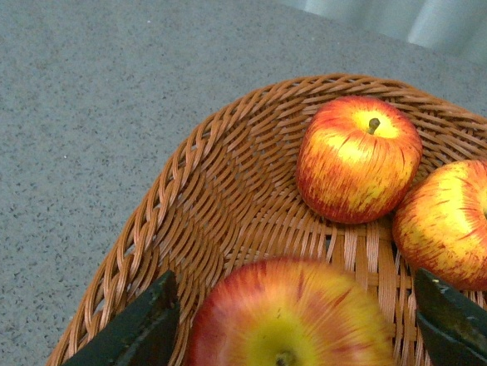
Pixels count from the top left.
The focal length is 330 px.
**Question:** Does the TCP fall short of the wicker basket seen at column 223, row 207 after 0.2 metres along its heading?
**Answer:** no

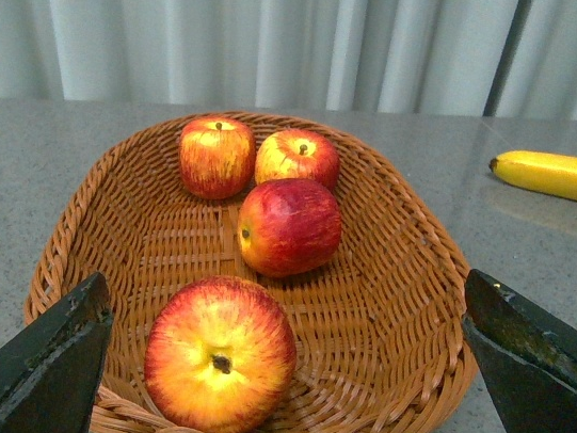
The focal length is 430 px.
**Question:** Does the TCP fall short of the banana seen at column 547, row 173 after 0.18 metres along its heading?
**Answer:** yes

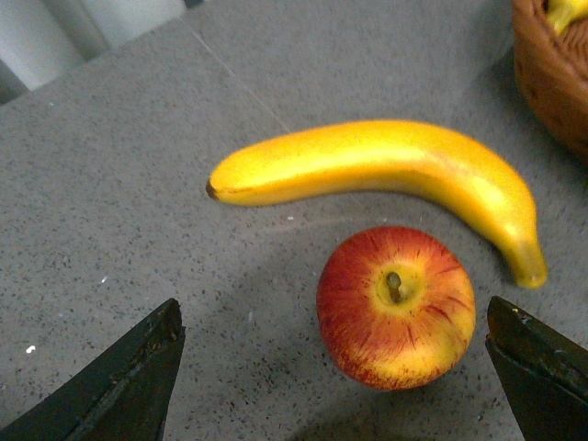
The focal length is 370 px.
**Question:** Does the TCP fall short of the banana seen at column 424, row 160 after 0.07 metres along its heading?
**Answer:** yes

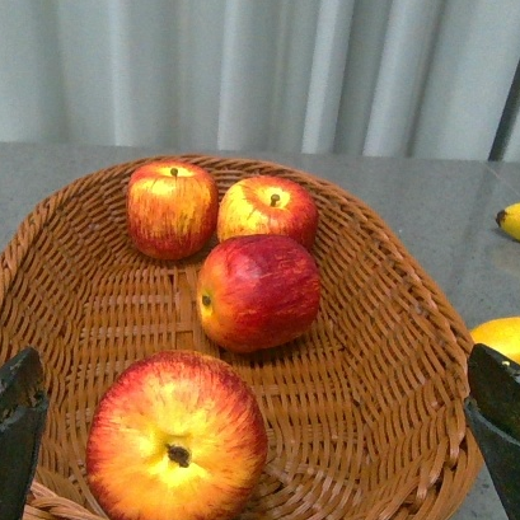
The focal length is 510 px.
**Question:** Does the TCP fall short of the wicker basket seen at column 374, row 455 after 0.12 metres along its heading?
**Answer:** no

